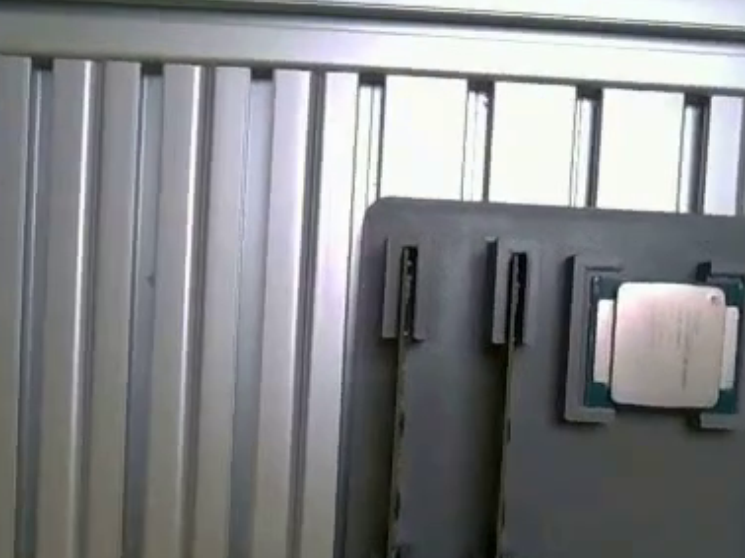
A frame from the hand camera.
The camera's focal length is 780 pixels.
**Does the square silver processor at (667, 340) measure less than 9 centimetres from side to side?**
yes

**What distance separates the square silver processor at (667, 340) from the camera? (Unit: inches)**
That's 10.4 inches.

